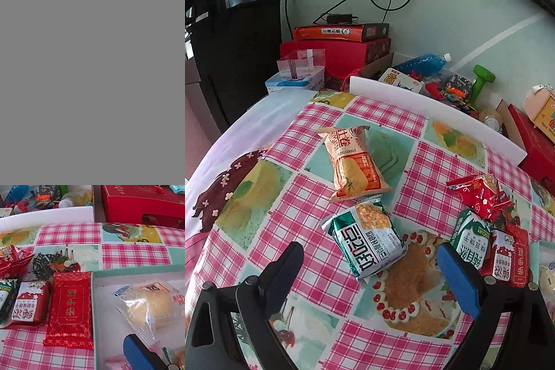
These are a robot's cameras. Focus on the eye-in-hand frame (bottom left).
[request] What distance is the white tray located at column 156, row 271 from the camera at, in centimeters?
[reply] I'd say 22.3 centimeters.
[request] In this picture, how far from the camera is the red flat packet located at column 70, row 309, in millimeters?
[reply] The camera is 195 millimeters from the red flat packet located at column 70, row 309.
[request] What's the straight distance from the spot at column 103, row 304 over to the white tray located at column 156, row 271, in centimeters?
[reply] 9.5 centimeters
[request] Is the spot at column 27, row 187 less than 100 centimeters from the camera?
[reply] Yep.
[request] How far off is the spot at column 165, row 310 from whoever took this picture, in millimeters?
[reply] I'd estimate 150 millimeters.
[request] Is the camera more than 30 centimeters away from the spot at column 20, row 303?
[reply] Nope.
